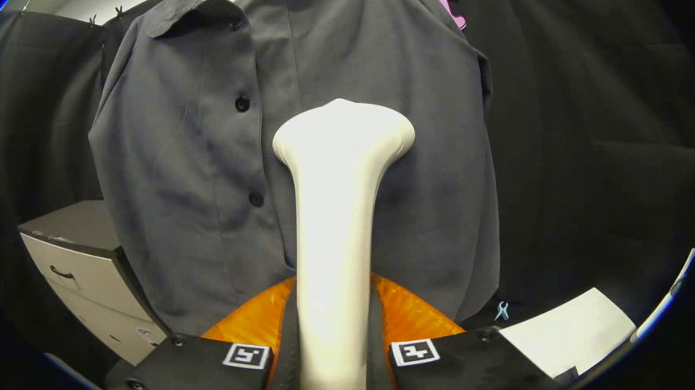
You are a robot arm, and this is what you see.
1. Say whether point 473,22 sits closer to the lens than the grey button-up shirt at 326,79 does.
nope
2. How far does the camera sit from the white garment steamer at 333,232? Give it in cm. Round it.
~12 centimeters
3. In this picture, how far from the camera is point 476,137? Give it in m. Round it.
~0.19 meters
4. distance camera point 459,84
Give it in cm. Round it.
~18 centimeters
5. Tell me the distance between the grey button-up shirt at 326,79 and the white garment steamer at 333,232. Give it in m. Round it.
~0.16 meters
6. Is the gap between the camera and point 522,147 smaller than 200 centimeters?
yep
